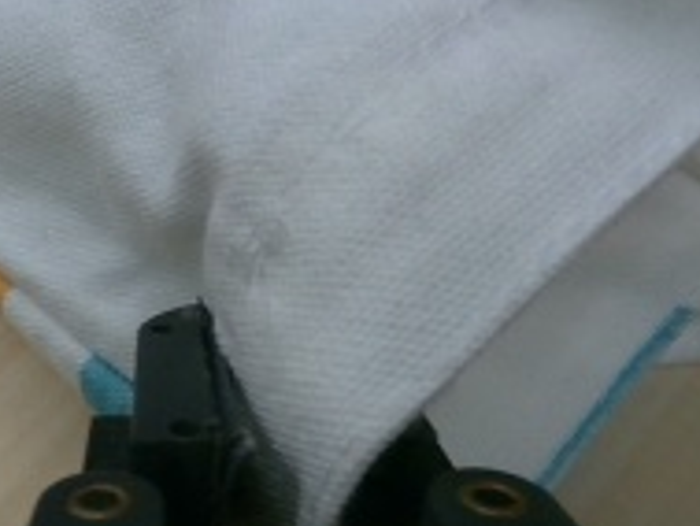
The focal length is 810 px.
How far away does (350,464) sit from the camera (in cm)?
8.1

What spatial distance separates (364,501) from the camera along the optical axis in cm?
8.2

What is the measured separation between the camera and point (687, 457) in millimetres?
144

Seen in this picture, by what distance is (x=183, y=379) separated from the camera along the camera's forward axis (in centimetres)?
8.7

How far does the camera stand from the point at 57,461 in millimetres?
149

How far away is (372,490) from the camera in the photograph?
0.270 feet

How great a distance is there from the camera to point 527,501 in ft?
0.243

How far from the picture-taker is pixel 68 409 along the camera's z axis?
0.155m

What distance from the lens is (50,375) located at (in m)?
0.160
